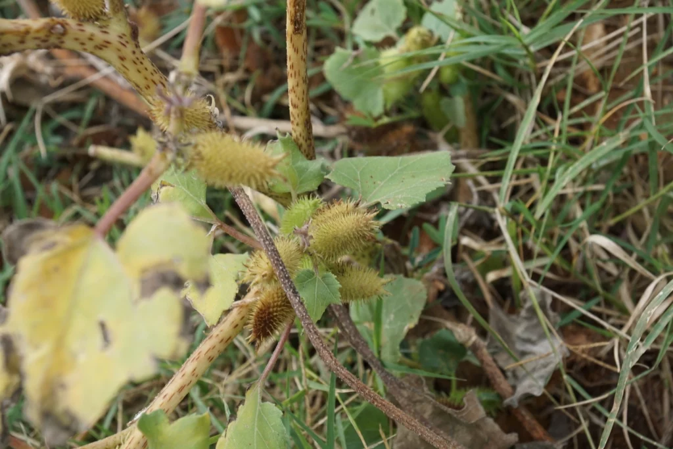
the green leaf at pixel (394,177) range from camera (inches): 11.6
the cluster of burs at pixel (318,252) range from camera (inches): 10.6
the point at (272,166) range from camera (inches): 9.3
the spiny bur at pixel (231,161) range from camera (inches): 9.1
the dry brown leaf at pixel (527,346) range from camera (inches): 13.3
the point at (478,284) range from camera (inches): 14.6
